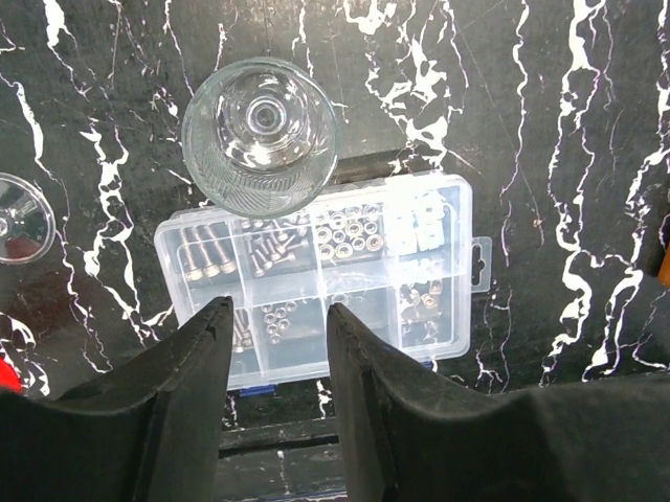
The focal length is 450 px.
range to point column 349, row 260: 309 mm
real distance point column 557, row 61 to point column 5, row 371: 474 mm
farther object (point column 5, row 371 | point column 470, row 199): point column 5, row 371
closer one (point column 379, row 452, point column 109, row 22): point column 379, row 452
